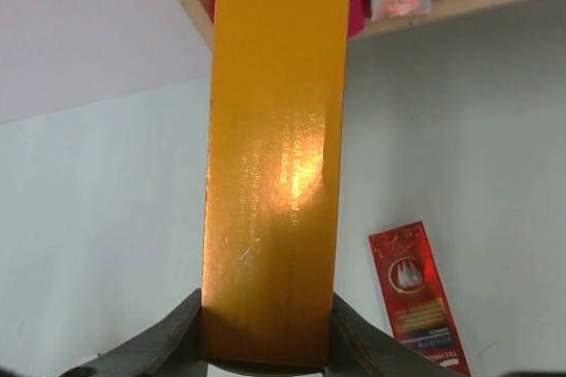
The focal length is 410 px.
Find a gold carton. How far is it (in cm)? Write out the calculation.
Pixel: (274, 185)
Edge pixels: (207, 177), (337, 184)
Size in the image = sqrt((337 - 207)^2 + (184 - 177)^2) = 130 px
Real size ≈ 3.8 cm
Distance = focal length * real size / size in the image = 410 * 3.8 / 130 = 12.0 cm
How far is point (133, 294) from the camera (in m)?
0.536
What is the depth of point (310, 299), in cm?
11.9
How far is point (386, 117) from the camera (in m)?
0.489
